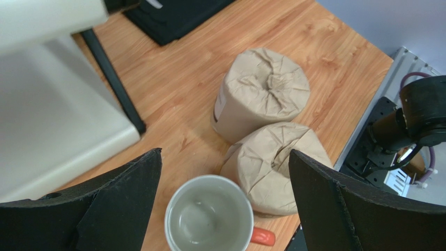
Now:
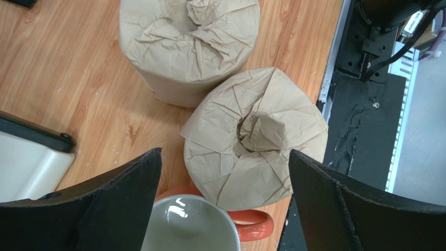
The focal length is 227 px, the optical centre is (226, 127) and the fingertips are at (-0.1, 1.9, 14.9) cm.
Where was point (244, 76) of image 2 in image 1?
[290, 124]
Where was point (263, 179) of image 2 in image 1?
[284, 190]
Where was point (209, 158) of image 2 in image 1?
[254, 161]
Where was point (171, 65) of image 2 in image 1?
[251, 100]
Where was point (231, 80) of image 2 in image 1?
[282, 123]
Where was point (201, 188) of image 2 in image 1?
[242, 177]
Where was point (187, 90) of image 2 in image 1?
[249, 120]
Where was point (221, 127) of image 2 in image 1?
[268, 145]
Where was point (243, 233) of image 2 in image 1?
[253, 231]
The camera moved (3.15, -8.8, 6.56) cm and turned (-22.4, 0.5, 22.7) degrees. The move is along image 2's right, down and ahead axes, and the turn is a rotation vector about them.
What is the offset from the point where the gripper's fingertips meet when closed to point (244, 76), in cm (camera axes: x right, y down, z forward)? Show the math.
In image 1: (290, 124)
Lens distortion: small
With the camera's turn undone = (290, 124) rotated by (22.4, -0.5, -22.7) degrees = (269, 4)
Parallax in y = 4 - 76 = -72 px
Pixels from centre = 4 - 127 = -123 px
Depth = (focal length · move down - pixels from centre · move ahead) / parallax = (227 · (-8.8) - (-123) · 6.56) / (-72) = (-1997.6 - (-806.88)) / (-72) = -1190.72 / (-72) = 16.5 cm
Right of the camera = (x - centre x) · depth / focal length = (244 - 226) · 16.5 / 227 = 1.3 cm
Down from the camera = (y - centre y) · depth / focal length = (76 - 127) · 16.5 / 227 = -3.7 cm
Offset = (right, down, depth) - fingertips = (1.3, -3.7, 16.5) - (-0.1, 1.9, 14.9) = (1.4, -5.6, 1.6) cm
Would closing now pinch that exact spot? no
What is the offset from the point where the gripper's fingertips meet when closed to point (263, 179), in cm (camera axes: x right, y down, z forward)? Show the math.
In image 1: (284, 190)
Lens distortion: small
With the camera's turn undone = (284, 190) rotated by (22.4, -0.5, -22.7) degrees = (283, 75)
Parallax in y = 75 - 179 = -104 px
Pixels from centre = 75 - 127 = -52 px
Depth = (focal length · move down - pixels from centre · move ahead) / parallax = (227 · (-8.8) - (-52) · 6.56) / (-104) = (-1997.6 - (-341.12)) / (-104) = -1656.48 / (-104) = 15.9 cm
Right of the camera = (x - centre x) · depth / focal length = (263 - 226) · 15.9 / 227 = 2.6 cm
Down from the camera = (y - centre y) · depth / focal length = (179 - 127) · 15.9 / 227 = 3.6 cm
Offset = (right, down, depth) - fingertips = (2.6, 3.6, 15.9) - (-0.1, 1.9, 14.9) = (2.7, 1.7, 1.0) cm
Would closing now pinch that exact spot? no
